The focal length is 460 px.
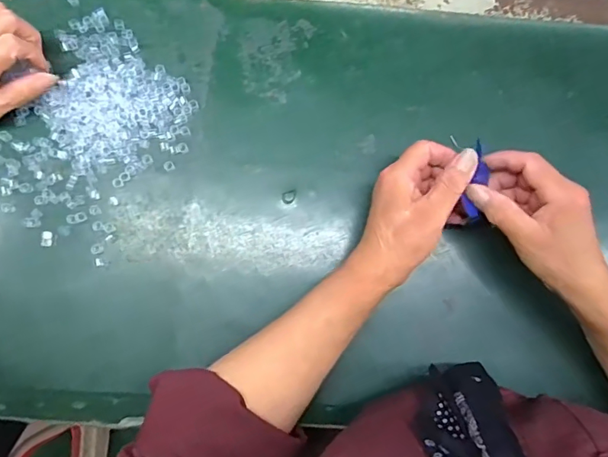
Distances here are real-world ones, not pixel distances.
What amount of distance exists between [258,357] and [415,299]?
156 millimetres

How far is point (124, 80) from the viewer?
16.99 inches

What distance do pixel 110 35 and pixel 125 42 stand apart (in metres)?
0.02

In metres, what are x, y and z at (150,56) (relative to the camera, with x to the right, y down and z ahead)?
(-0.154, -0.173, 0.442)

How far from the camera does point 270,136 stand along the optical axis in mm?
444

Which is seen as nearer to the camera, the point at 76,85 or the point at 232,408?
the point at 232,408

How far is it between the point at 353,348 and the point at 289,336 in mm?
85

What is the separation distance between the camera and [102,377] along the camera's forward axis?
1.363ft

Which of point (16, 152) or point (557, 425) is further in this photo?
point (16, 152)

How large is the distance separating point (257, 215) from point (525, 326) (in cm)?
26.3

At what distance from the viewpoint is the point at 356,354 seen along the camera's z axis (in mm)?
419

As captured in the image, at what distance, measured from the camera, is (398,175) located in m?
0.36

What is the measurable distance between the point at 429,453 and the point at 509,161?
0.23m

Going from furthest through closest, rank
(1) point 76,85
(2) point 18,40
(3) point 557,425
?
(1) point 76,85 → (2) point 18,40 → (3) point 557,425

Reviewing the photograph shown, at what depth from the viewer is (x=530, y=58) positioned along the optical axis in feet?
1.47

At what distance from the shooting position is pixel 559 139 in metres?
0.46

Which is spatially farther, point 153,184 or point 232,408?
point 153,184

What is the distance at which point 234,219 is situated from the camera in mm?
432

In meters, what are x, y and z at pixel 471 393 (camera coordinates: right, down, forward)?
(0.111, 0.107, 0.319)

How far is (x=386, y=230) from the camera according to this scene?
358mm

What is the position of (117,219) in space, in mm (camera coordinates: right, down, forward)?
(-173, -10, 430)

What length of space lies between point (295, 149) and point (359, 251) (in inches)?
5.20

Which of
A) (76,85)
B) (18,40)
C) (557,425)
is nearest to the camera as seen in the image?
(557,425)
